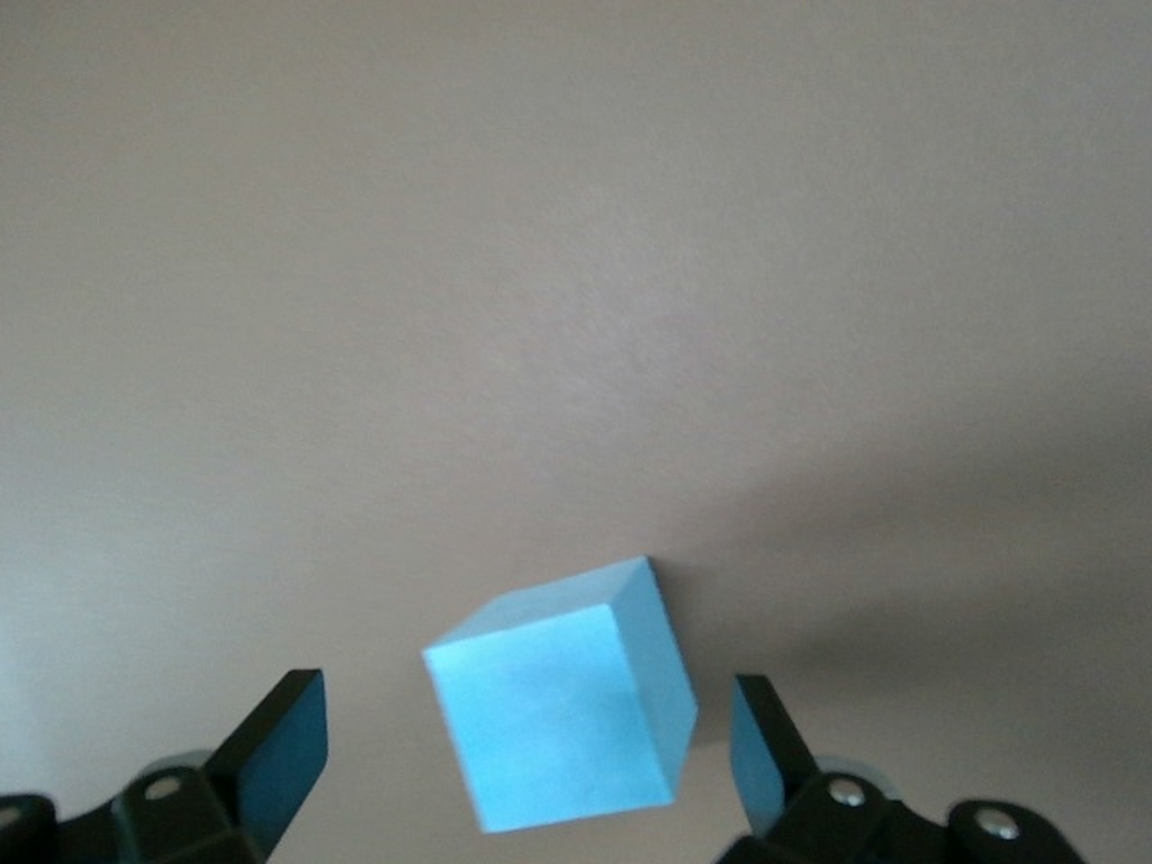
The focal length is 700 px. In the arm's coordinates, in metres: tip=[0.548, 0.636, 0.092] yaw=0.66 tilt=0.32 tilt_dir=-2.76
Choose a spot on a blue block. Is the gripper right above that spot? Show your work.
Blue block: at (566, 697)
Where the gripper would land: (575, 646)
Offset right in the picture ≈ -0.003 m
Offset up in the picture ≈ -0.015 m
Picture right, in the arm's axes = (cos(yaw), sin(yaw)) = (cos(0.66), sin(0.66)) = (0.790, 0.613)
Picture up, in the arm's axes = (-sin(yaw), cos(yaw)) = (-0.613, 0.790)
Move = offset right * picture right + offset up * picture up = -0.003 * (0.790, 0.613) + (-0.015) * (-0.613, 0.790) = (0.007, -0.014) m
Target = tip + move = (0.548, 0.636) + (0.007, -0.014) = (0.555, 0.622) m
Distance to move = sqrt(0.007^2 + (-0.014)^2) = 0.016 m
Lined up (within 0.02 m)? 0.016 < 0.02, so yes
